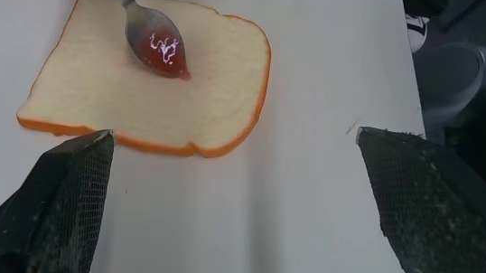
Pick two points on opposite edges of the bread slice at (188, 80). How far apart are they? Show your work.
Actual size ≈ 13.7 cm
Opposite edges: (51, 55), (265, 95)
Apparent size = √((265 − 51)² + (95 − 55)²) = 218 px
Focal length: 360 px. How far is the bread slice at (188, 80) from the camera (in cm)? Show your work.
Depth = focal length × actual size / apparent size = 360 × 13.7 / 218 = 22.6 cm
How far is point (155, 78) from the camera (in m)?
0.217
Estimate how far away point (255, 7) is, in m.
0.256
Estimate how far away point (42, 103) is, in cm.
21.7
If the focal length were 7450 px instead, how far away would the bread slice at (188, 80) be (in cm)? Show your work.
Depth = focal length × actual size / apparent size = 7450 × 13.7 / 218 = 468.2 cm
